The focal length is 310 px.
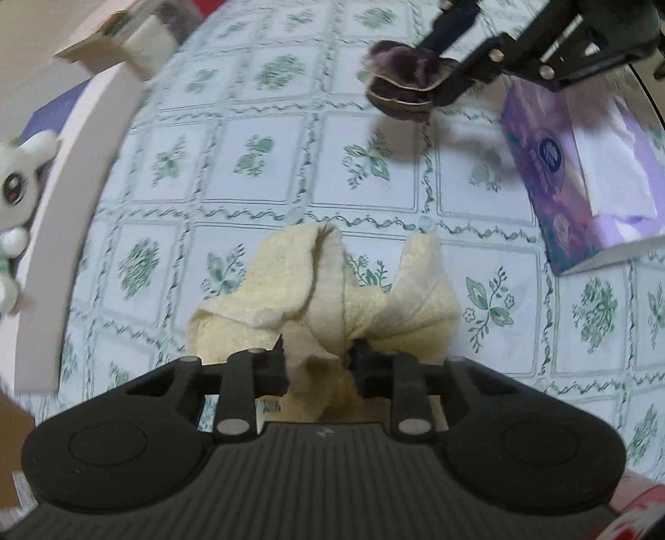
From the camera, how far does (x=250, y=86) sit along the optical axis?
248 millimetres

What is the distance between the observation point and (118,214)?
236 mm

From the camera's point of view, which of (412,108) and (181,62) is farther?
(181,62)

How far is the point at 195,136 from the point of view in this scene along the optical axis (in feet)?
0.795

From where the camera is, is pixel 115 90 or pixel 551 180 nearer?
pixel 551 180

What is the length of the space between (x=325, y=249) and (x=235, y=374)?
8.0 centimetres

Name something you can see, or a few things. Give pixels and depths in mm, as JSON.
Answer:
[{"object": "purple tissue box", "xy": [582, 175], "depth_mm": 118}, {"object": "crumpled pale yellow towel", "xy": [333, 299], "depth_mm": 141}]

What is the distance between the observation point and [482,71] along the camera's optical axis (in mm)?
122

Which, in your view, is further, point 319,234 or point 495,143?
point 495,143

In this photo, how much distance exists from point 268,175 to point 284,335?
132 millimetres

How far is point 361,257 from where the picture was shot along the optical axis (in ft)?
0.623

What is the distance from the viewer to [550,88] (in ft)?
0.328

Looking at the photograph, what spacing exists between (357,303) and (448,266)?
0.238 ft

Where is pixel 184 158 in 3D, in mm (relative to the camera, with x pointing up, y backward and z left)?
(91, -238, 120)

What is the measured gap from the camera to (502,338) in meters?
0.160

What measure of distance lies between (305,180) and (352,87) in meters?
0.097

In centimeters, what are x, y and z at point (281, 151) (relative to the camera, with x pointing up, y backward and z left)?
(8.3, -22.1, 3.2)

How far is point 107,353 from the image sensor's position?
0.663 ft
